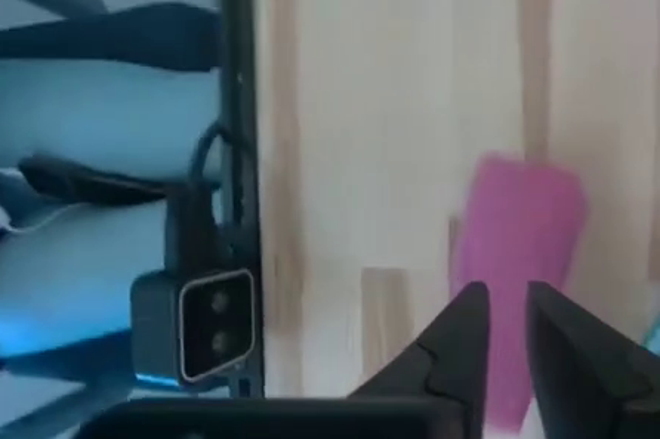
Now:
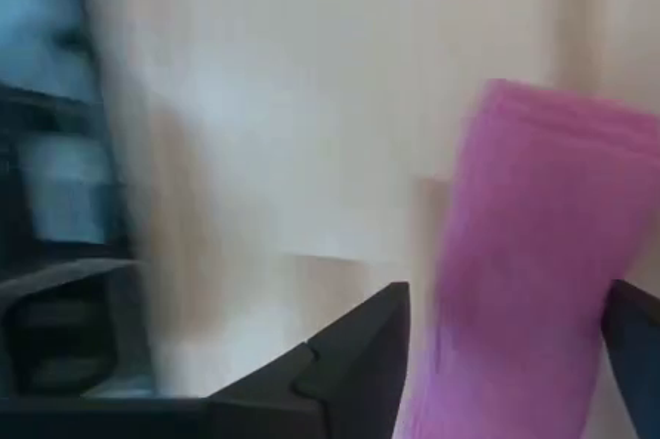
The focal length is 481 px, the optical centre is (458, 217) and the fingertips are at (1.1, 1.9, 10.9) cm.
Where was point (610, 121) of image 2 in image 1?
[552, 179]
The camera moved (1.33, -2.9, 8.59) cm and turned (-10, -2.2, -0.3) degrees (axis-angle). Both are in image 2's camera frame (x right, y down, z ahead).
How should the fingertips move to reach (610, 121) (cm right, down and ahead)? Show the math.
Match in image 1: (552, 179)
Lens distortion: small
Without the rotation = (552, 179) rotated by (10, 2.2, 0.3) degrees = (575, 92)
Parallax in x = 575 − 610 = -35 px
Pixels from centre = 575 − 458 = 117 px
Depth = (focal length × move right − pixels from centre × move ahead) / parallax = (481 × 1.33 − 117 × 8.59) / (-35) = (639.73 − 1005.03) / (-35) = -365.3 / (-35) = 10.4 cm
Right of the camera = (x − centre x) × depth / focal length = (610 − 458) × 10.4 / 481 = 3.3 cm
Down from the camera = (y − centre y) × depth / focal length = (121 − 217) × 10.4 / 481 = -2.1 cm
Offset = (right, down, depth) − fingertips = (3.3, -2.1, 10.4) − (1.1, 1.9, 10.9) = (2.2, -4.0, -0.5) cm
If I closed now, would that point be between the fingertips? no
